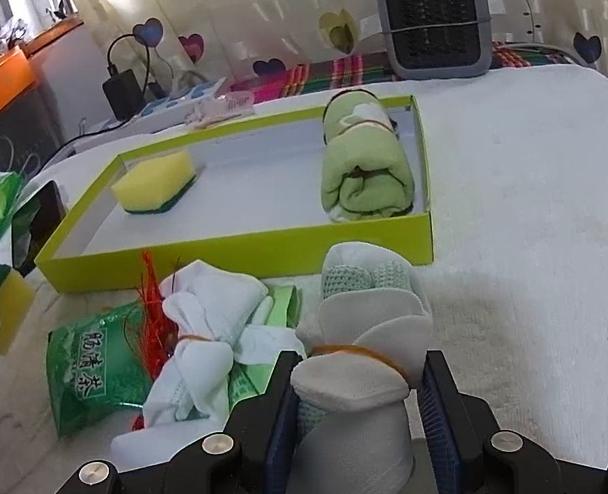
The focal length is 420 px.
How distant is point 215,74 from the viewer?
23.75 inches

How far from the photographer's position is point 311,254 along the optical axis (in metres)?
0.215

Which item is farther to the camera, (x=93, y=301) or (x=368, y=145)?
(x=93, y=301)

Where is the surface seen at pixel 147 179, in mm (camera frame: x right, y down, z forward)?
(-123, -53, 310)

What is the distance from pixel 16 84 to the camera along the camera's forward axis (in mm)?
536

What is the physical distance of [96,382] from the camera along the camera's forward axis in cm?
18.7

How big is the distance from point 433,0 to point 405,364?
15.68 inches

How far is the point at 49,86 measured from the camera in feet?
2.092

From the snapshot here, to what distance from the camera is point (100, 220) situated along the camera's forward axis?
0.342m

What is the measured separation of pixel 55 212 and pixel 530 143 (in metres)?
0.439

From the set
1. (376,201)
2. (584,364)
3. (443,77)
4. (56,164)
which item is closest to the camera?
(584,364)

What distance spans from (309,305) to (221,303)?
0.169 ft

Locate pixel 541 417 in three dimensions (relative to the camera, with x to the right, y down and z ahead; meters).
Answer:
(0.090, 0.066, 0.133)

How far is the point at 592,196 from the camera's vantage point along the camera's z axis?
212mm

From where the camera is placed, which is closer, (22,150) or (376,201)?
(376,201)

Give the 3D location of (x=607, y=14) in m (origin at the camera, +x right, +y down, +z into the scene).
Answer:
(0.409, -0.334, 0.402)

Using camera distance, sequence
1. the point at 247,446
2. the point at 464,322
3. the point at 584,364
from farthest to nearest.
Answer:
the point at 464,322 → the point at 584,364 → the point at 247,446

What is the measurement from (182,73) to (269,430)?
59.0 cm

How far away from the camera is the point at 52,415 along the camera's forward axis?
0.202 meters

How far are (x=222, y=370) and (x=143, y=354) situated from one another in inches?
2.28

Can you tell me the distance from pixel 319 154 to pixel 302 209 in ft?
0.229

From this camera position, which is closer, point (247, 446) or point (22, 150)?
point (247, 446)

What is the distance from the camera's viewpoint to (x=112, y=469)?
70mm
